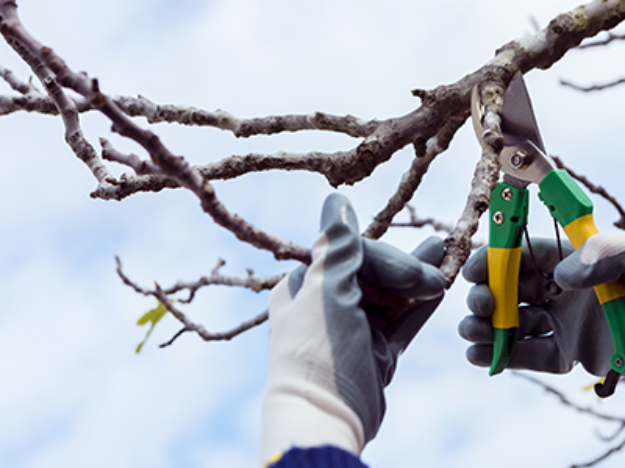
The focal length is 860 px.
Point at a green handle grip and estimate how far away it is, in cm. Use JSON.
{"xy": [608, 292], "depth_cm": 52.0}
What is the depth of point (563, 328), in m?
0.572
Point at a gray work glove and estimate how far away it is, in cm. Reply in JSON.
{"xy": [585, 320], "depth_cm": 56.2}
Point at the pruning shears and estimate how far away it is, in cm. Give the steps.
Pixel: (514, 222)
Edge pixels: (477, 88), (602, 397)
Apparent size = sqrt((602 - 477)**2 + (397 - 88)**2) = 333 px
True size ~ 20.8 cm
Distance = focal length * true size / apparent size = 860 * 20.8 / 333 = 53.7 cm
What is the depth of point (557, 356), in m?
0.576
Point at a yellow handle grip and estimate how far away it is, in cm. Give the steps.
Pixel: (577, 241)
Edge pixels: (577, 219), (614, 298)
Apparent size = sqrt((614 - 577)**2 + (298 - 219)**2) = 87 px
True size ~ 5.4 cm
Distance = focal length * true size / apparent size = 860 * 5.4 / 87 = 53.4 cm
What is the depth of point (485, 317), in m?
0.542
